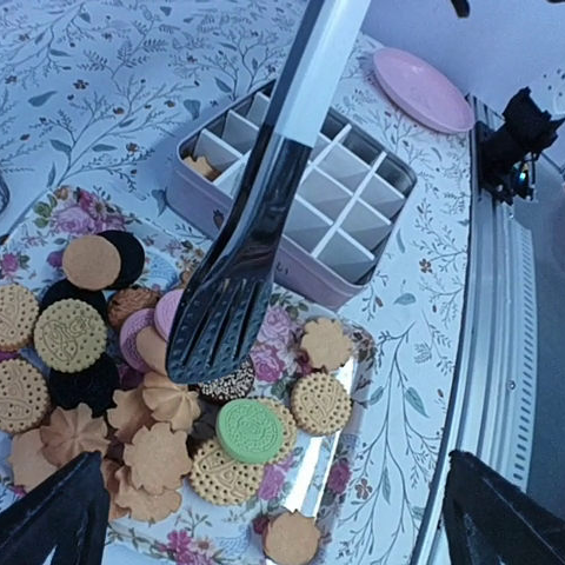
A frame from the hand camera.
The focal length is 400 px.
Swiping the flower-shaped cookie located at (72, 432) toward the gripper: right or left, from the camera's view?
right

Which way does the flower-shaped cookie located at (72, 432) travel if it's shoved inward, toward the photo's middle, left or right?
right

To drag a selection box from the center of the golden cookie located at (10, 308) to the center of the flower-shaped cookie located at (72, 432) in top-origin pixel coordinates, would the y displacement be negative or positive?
positive

